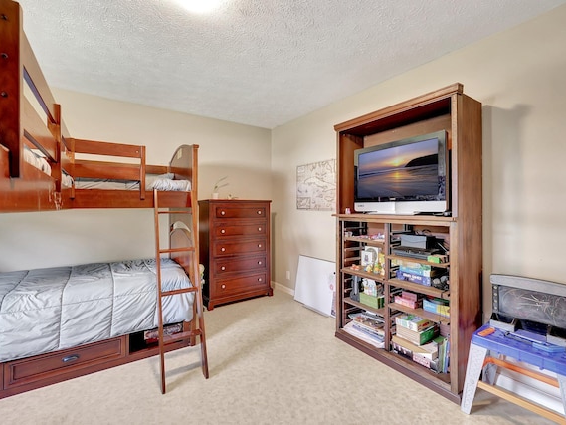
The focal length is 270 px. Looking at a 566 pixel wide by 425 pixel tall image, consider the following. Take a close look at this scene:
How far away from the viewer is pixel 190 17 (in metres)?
1.85

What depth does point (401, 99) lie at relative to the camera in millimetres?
2655

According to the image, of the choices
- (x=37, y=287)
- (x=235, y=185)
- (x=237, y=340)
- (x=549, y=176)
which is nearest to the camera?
(x=549, y=176)

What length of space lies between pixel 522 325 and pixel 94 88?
4339 millimetres

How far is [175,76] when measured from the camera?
8.84 ft

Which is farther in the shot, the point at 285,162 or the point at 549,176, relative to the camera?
the point at 285,162

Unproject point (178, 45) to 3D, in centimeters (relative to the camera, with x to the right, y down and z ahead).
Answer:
(-83, -133, 217)

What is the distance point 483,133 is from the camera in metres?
2.08

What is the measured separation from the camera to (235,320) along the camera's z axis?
312 centimetres

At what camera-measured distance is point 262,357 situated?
7.76ft

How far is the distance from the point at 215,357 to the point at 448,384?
1.80 m

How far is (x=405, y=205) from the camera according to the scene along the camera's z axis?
7.32 ft

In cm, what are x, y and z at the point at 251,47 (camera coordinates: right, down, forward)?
(-26, -134, 221)

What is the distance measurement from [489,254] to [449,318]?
592 mm

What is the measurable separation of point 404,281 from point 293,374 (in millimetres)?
1155

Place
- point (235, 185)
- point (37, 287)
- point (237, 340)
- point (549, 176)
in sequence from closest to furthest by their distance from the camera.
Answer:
1. point (549, 176)
2. point (37, 287)
3. point (237, 340)
4. point (235, 185)

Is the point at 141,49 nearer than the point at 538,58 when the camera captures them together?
No

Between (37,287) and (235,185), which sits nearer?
(37,287)

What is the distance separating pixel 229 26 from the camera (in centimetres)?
195

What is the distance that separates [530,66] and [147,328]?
353cm

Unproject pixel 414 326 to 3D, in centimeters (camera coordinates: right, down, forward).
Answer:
(105, 91, 217)

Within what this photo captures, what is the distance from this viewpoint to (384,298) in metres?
2.39

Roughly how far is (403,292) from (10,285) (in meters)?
3.25
